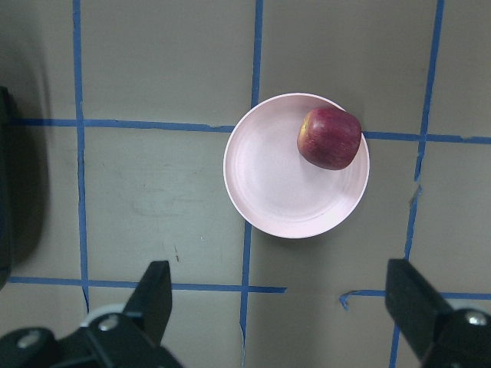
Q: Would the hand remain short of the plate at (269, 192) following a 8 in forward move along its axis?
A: yes
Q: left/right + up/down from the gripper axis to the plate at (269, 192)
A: 0.2 in right; 1.8 in down
